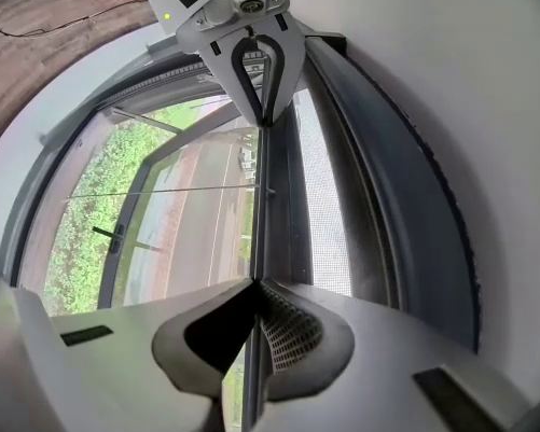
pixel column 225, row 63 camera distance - 11 centimetres
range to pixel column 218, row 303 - 8 centimetres
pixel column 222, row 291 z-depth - 9 centimetres
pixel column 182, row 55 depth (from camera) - 28 centimetres
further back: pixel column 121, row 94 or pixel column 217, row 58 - pixel column 121, row 94
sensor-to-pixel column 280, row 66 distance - 11 centimetres
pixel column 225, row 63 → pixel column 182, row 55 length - 39 centimetres
